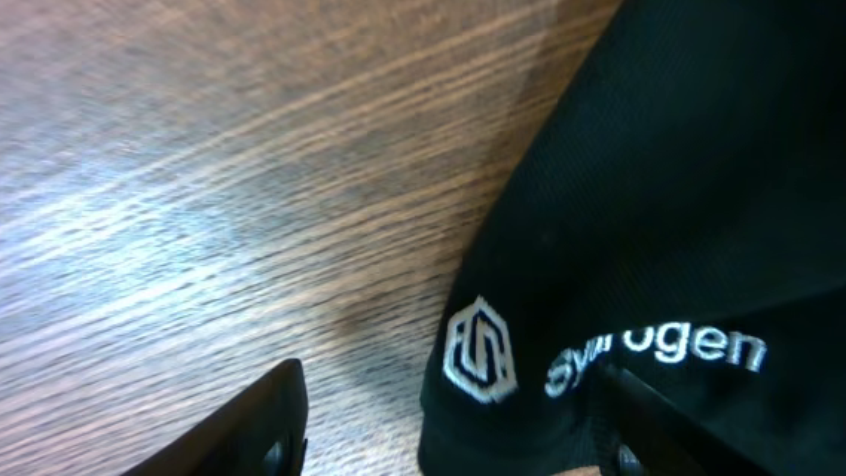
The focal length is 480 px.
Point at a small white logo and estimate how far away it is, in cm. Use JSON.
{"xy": [478, 357], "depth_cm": 8.9}
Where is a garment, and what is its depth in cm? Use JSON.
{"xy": [702, 258], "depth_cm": 9.3}
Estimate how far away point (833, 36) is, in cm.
9.3
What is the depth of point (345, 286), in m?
0.107
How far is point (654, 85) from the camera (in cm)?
9.0
